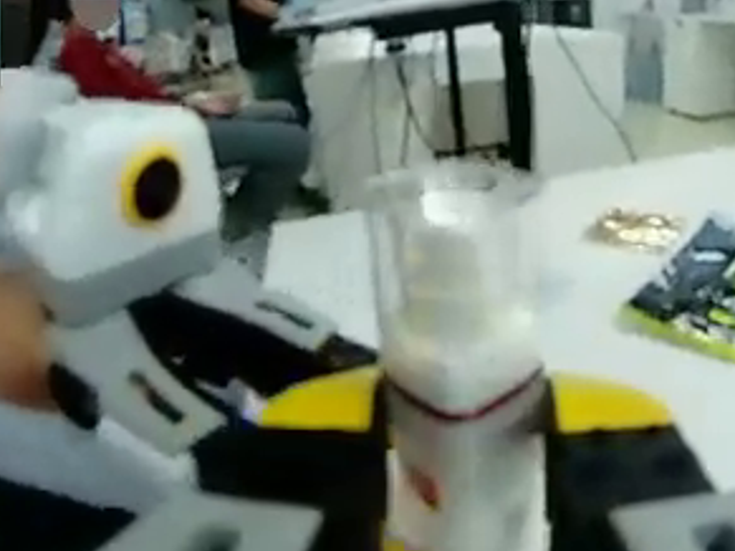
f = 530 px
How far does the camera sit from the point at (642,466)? Approx. 7.6 cm.
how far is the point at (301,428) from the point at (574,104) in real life Approx. 203.4 cm.
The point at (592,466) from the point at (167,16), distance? Approx. 590.5 cm.
